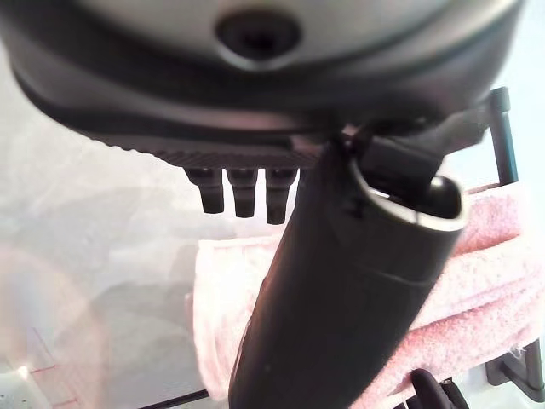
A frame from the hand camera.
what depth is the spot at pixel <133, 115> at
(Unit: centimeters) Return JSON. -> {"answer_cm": 6.1}
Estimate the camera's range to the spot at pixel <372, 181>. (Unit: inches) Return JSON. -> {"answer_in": 2.2}
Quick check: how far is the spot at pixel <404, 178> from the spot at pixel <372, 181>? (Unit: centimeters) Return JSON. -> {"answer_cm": 0.7}
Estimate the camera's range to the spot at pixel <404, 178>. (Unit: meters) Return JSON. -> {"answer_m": 0.056}
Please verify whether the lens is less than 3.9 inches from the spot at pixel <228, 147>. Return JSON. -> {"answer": true}
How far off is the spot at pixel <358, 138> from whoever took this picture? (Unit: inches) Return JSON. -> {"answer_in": 2.1}
